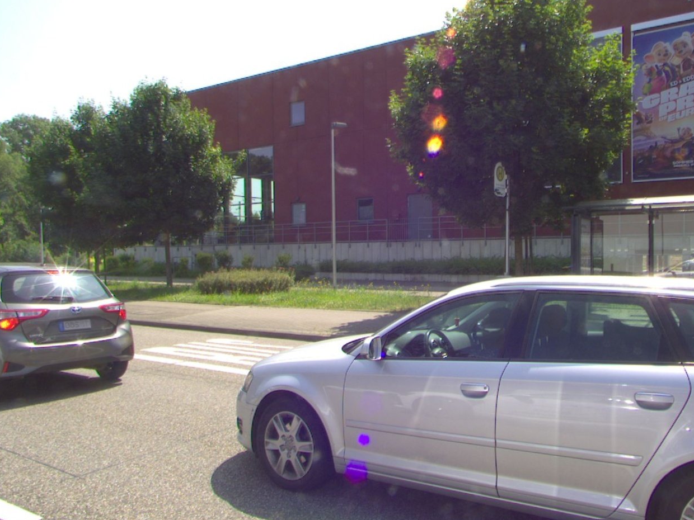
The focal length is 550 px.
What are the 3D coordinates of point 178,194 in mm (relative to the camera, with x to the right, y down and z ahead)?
(-6401, -2411, 21765)

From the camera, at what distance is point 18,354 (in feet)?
20.6

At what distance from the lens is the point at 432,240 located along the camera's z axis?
26065mm

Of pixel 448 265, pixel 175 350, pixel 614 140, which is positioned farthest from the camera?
pixel 448 265

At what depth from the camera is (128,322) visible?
24.3 ft

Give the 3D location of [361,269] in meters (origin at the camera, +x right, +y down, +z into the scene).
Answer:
(0.78, 0.46, 27.38)

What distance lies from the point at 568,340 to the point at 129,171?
2058 centimetres

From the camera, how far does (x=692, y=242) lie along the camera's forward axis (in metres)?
19.5

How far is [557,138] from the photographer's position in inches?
465

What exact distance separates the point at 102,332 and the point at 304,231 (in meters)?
26.3

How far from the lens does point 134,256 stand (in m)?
37.0

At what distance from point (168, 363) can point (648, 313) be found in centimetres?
758

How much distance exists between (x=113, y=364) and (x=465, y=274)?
59.5ft

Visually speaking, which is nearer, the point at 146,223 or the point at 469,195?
the point at 469,195

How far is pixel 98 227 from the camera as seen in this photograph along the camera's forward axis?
86.7 feet

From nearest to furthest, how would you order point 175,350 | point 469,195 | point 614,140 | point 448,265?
1. point 175,350
2. point 614,140
3. point 469,195
4. point 448,265

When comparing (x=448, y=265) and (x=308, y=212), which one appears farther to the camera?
(x=308, y=212)

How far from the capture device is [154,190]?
22.5m

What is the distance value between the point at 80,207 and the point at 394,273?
14.1 m

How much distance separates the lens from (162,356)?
953cm

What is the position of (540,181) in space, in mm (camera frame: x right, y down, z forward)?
(4693, -1833, 12958)

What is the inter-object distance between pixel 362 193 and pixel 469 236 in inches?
271

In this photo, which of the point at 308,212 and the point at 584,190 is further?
the point at 308,212
